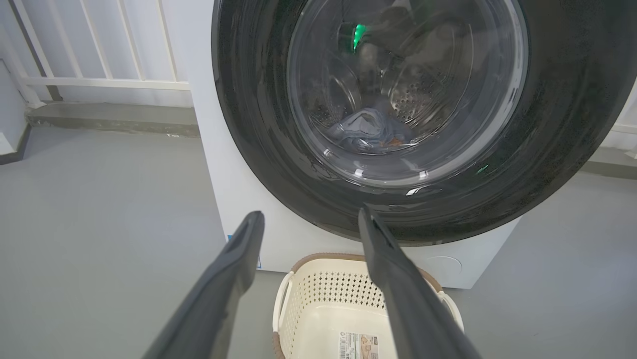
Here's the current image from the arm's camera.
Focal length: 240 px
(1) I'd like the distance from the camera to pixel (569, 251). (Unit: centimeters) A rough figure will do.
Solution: about 68 centimeters
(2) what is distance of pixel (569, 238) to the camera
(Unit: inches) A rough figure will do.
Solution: about 28 inches
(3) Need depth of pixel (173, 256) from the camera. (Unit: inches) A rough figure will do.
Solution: about 23 inches
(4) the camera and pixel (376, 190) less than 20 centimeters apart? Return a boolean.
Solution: false
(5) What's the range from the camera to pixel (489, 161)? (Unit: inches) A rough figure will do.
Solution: about 14 inches
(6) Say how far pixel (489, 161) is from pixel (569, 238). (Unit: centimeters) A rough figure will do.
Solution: about 69 centimeters
